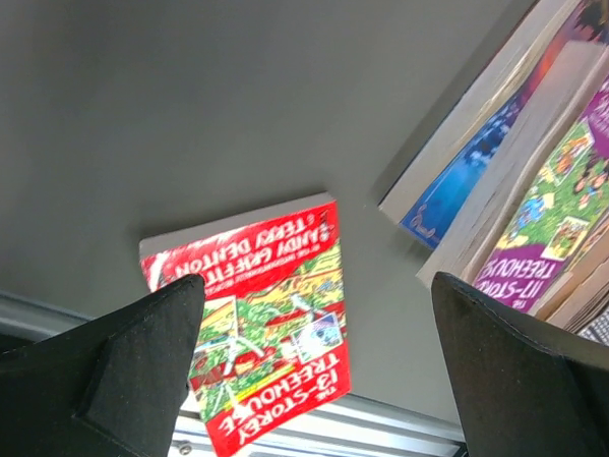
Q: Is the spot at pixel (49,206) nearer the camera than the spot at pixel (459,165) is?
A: Yes
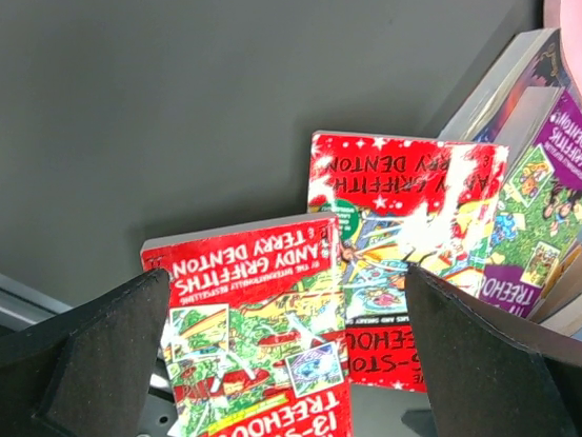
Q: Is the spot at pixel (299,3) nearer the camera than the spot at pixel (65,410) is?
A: No
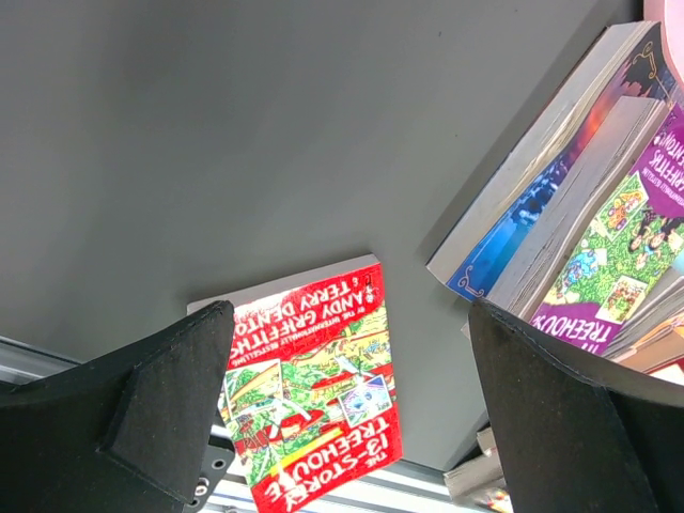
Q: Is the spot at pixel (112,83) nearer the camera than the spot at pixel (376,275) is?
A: Yes
